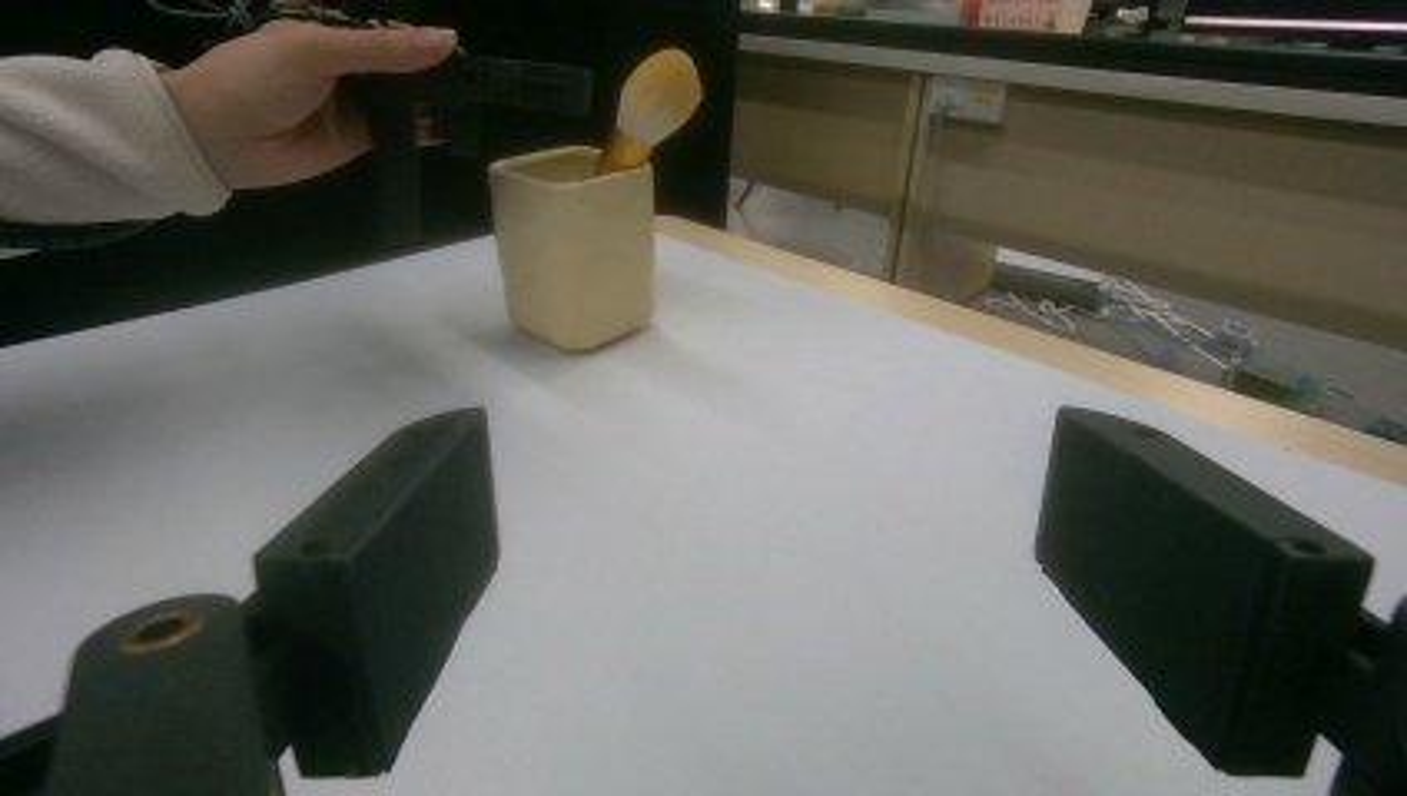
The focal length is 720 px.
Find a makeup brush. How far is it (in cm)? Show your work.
Position in the image: (662, 91)
Endpoints: (601, 154), (693, 63)
Span in the image = sqrt((693 - 601)^2 + (154 - 63)^2) = 129 px
Physical span: about 7.4 cm
Depth = focal length * physical span / span in the image = 720 * 7.4 / 129 = 41.3 cm
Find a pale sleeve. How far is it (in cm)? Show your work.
Position in the image: (101, 154)
Endpoints: (105, 54), (115, 220)
Span in the image = sqrt((115 - 105)^2 + (220 - 54)^2) = 166 px
Physical span: about 7.3 cm
Depth = focal length * physical span / span in the image = 720 * 7.3 / 166 = 31.7 cm
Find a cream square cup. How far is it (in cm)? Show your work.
Position in the image: (572, 217)
Endpoints: (499, 248), (652, 248)
Span in the image = 652 - 499 = 153 px
Physical span: about 9.3 cm
Depth = focal length * physical span / span in the image = 720 * 9.3 / 153 = 43.8 cm
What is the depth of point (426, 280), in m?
0.551
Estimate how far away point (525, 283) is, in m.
0.443
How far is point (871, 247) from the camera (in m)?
2.534
